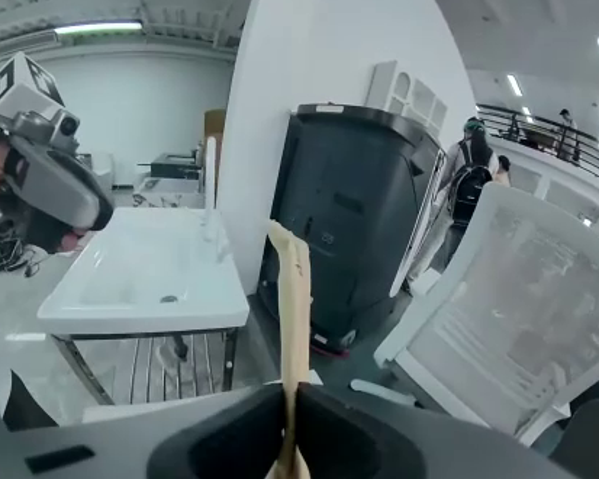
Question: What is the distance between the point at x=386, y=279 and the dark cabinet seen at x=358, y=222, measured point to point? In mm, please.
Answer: roughly 357 mm

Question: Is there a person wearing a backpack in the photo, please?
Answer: Yes, there is.

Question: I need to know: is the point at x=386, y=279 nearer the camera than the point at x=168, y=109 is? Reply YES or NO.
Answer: YES

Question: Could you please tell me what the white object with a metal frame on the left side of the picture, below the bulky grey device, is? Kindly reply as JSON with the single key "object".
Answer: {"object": "sink"}

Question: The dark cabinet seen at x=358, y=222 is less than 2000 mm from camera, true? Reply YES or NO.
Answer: YES

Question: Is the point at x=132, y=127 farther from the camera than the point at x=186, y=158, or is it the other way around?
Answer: I think the point at x=132, y=127.

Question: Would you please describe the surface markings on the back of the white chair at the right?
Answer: It has a greyish, mesh-like panel with faint streaks, set inside a plain white frame.

